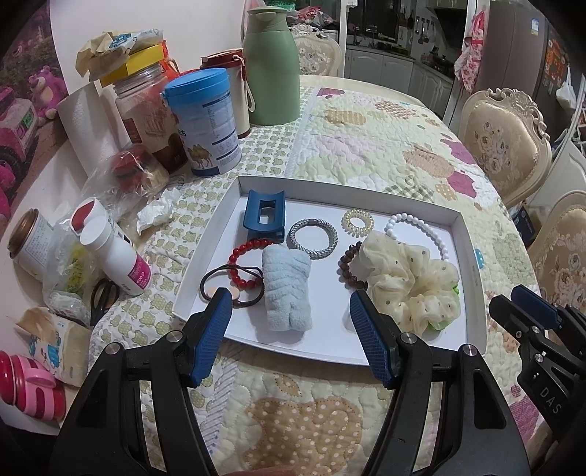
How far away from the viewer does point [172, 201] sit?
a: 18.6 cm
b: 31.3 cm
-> b
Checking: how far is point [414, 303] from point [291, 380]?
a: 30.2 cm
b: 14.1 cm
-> b
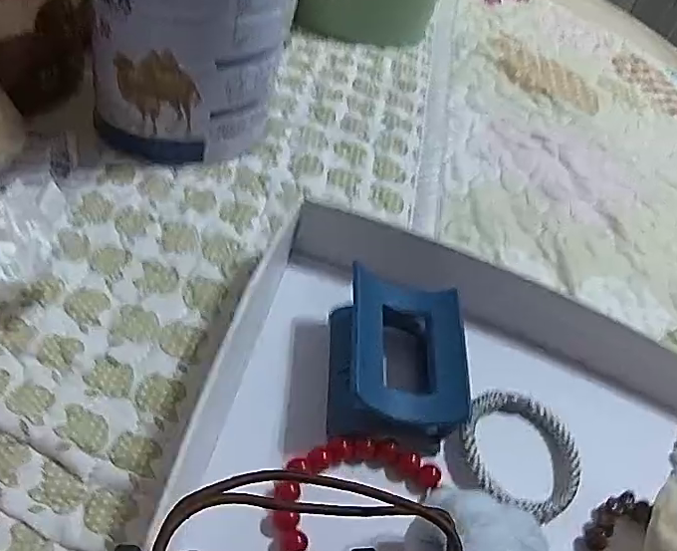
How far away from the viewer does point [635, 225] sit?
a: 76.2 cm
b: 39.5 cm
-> b
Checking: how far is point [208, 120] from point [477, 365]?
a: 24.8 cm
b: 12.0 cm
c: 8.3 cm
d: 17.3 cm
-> d
